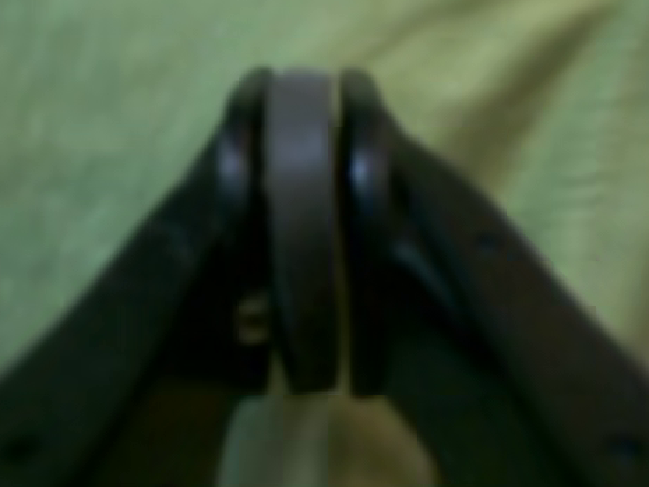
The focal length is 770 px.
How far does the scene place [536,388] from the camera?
0.064 metres

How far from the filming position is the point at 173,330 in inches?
2.88

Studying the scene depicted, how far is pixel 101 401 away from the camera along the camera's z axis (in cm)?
6.3

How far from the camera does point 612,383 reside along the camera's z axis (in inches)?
2.54

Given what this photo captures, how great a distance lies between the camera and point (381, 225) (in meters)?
0.090

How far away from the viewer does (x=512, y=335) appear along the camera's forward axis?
0.070 metres

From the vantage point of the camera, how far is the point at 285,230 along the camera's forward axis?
0.294 feet

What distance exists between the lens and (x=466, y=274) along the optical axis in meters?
0.078

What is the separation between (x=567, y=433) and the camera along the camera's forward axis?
0.060 metres

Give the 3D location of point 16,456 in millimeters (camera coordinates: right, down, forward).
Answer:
(-23, 16, 58)
